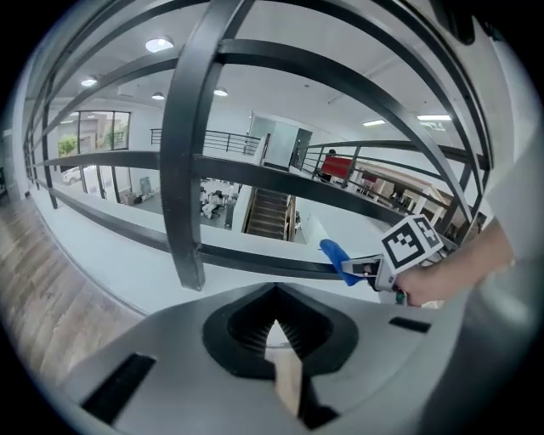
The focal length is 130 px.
- Would you say point <316, 120> or point <182, 251> is farther from the camera?
- Point <316, 120>.
- Tell me the distance from the camera to point <288, 169>. Answer in feet.
- 18.7 feet.
- i need the depth for point <195, 269>
Answer in feet.
- 0.9 feet.
- How much distance lies between point <318, 237> and point <316, 120>, point to point in feet?
- 16.8 feet.
- Please give distance of point <182, 251> from point <212, 115>. Answer in feet.
- 23.5 feet.
